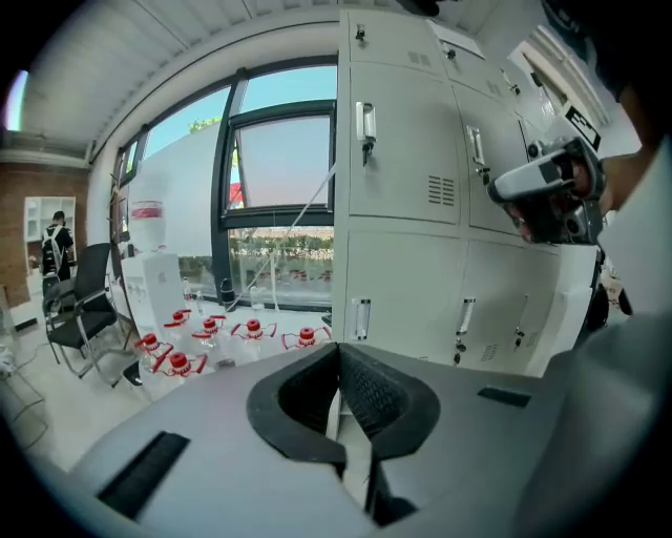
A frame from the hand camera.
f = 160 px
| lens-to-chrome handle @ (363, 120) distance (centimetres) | 28 |
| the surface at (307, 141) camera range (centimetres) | 102 |
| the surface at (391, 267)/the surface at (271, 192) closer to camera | surface at (391, 267) |
